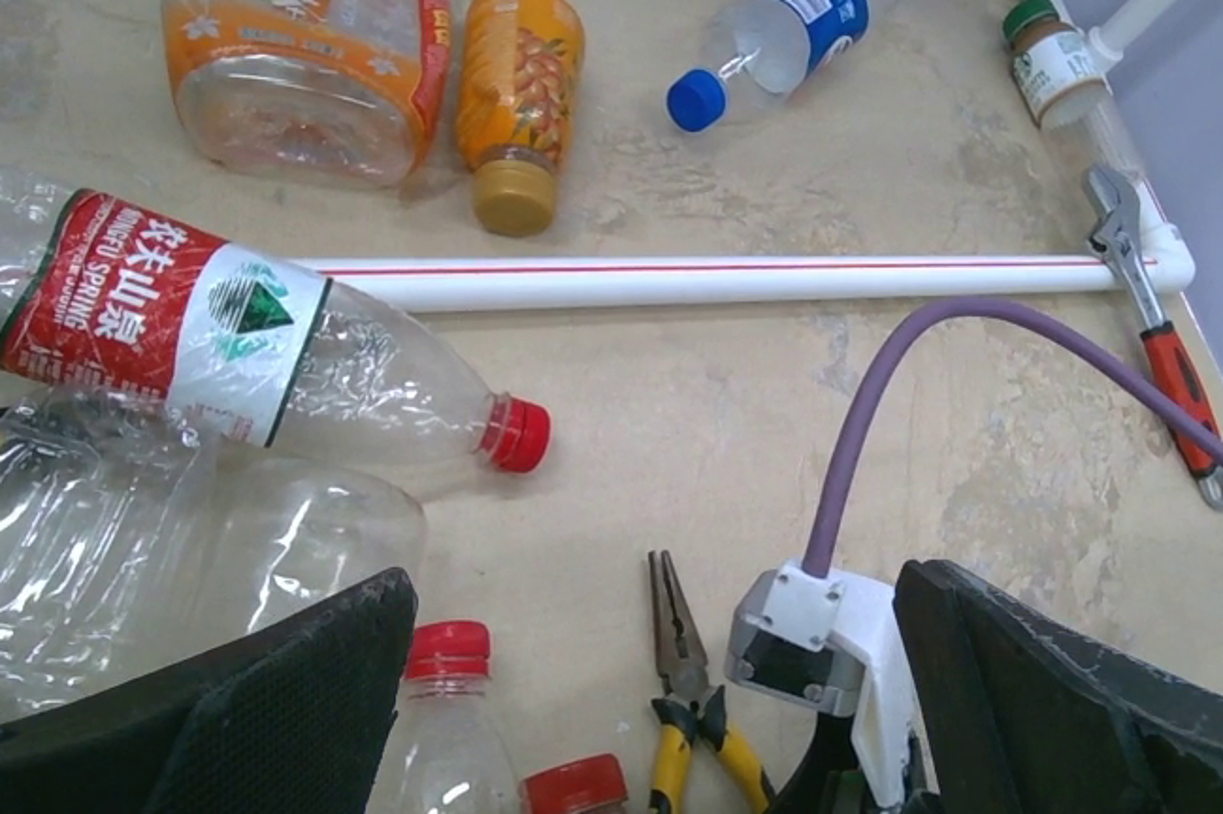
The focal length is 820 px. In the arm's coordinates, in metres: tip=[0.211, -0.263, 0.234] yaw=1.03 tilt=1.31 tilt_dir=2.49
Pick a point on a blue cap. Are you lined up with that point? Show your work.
Blue cap: at (698, 98)
Spot straight below the gripper: (493, 707)
Error right in the picture ~ 0.070 m
Error up in the picture ~ 0.325 m
Picture right, in the arm's axes = (cos(yaw), sin(yaw)) = (cos(1.03), sin(1.03)) = (0.515, 0.857)
Picture up, in the arm's axes = (-sin(yaw), cos(yaw)) = (-0.857, 0.515)
Move = error right * picture right + error up * picture up = 0.070 * (0.515, 0.857) + 0.325 * (-0.857, 0.515) = (-0.242, 0.227) m
Goal = tip + move = (0.211, -0.263) + (-0.242, 0.227) = (-0.031, -0.036) m
Distance to move = sqrt((-0.242)**2 + 0.227**2) = 0.332 m
Lined up (within 0.02 m)? 0.332 >= 0.02, so no
